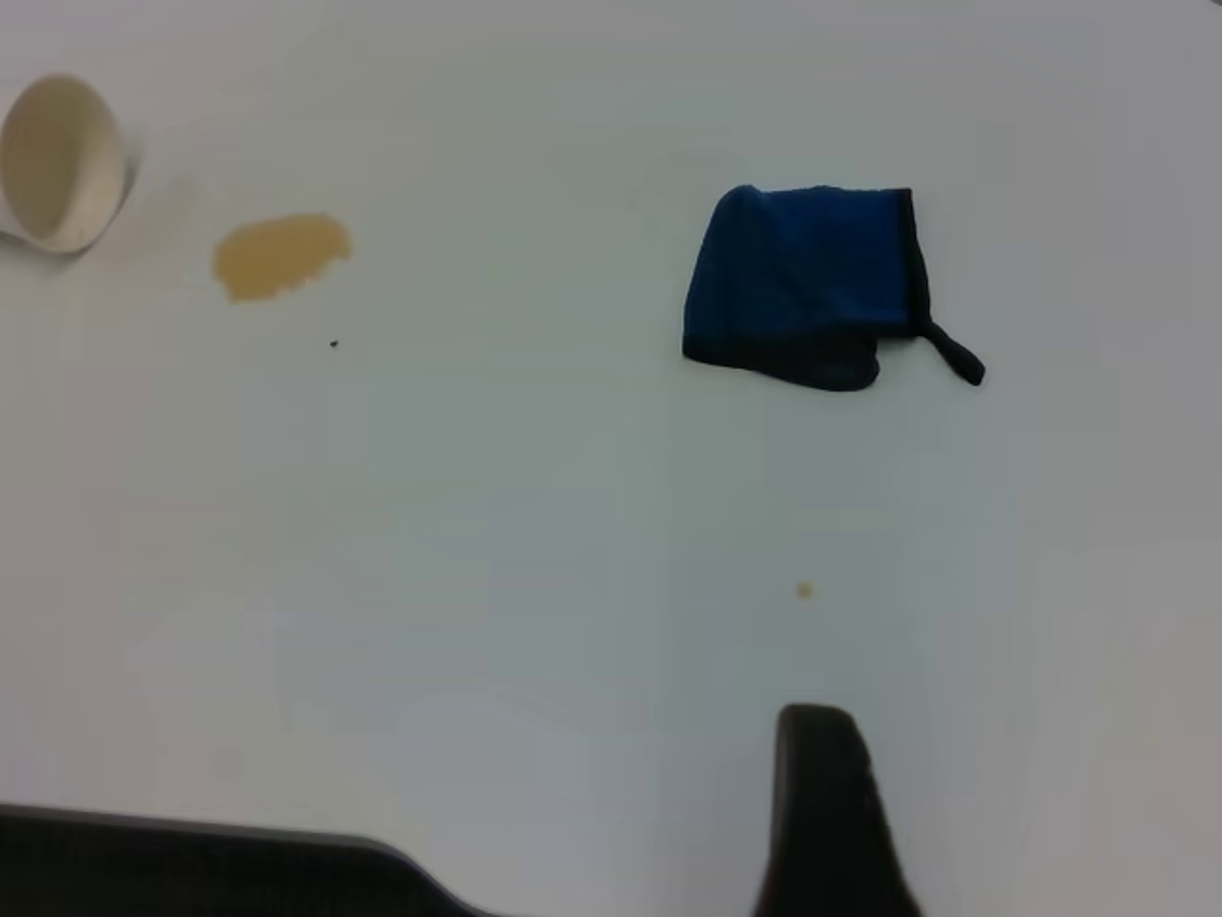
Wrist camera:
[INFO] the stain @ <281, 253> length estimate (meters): 0.074
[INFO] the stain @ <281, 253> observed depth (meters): 0.625
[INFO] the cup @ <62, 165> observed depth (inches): 25.0
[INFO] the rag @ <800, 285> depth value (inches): 23.6
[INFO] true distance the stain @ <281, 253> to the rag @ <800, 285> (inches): 10.9
